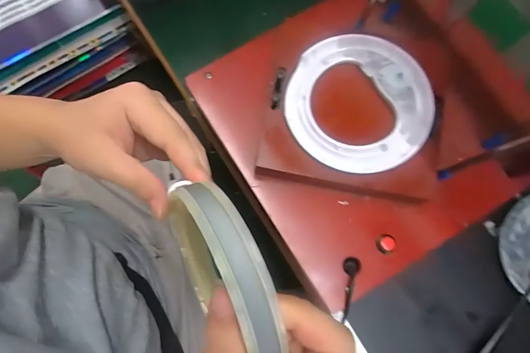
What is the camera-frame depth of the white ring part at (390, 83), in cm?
31.2
